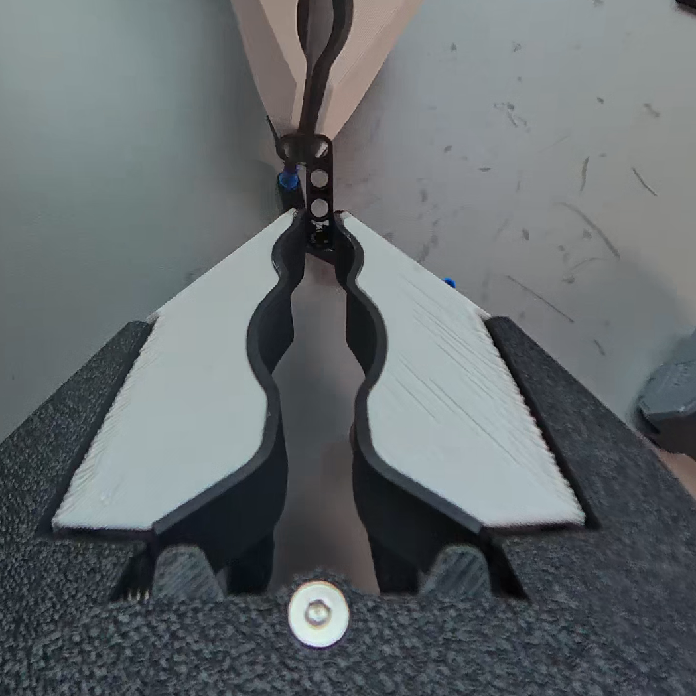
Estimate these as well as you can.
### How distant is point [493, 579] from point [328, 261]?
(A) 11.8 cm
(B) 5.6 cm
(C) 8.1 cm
A

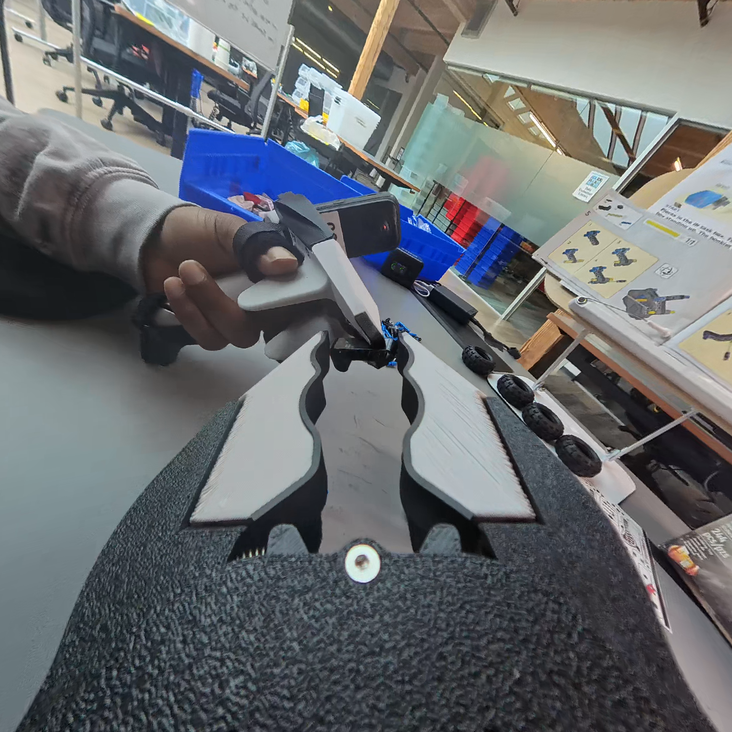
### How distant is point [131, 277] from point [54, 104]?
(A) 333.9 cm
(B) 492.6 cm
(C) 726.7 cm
A

